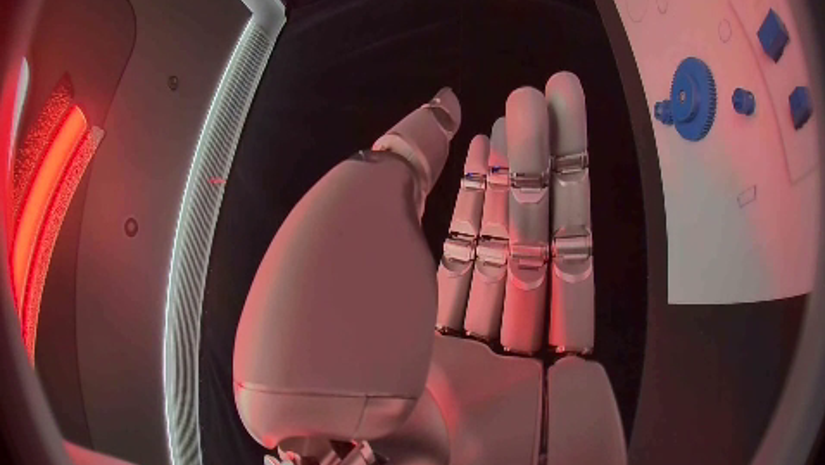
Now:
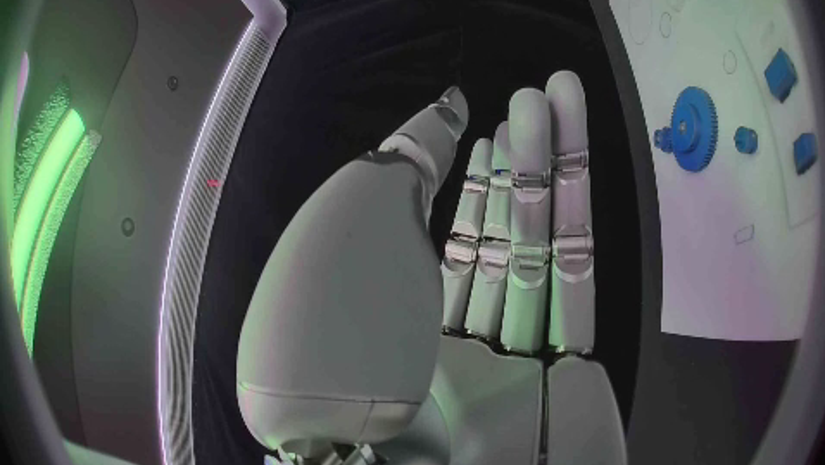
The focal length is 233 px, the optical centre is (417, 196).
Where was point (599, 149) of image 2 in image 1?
[600, 126]
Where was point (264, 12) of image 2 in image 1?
[263, 9]
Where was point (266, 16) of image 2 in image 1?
[265, 13]
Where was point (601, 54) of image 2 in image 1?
[601, 39]
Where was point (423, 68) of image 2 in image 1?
[424, 57]
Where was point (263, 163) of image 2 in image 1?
[265, 159]
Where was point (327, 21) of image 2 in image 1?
[325, 16]
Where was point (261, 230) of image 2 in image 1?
[264, 226]
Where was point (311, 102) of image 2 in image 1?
[312, 96]
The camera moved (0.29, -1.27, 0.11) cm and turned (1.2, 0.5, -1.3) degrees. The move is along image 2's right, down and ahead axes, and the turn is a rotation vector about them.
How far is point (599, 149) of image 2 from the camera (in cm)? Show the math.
Same point in image 1: (600, 126)
Lens distortion: too large to triangulate
Depth by eye ~ 47.0 cm
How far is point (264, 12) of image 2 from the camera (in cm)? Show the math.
Same point in image 1: (263, 9)
Lens distortion: too large to triangulate
Depth by eye ~ 133.8 cm
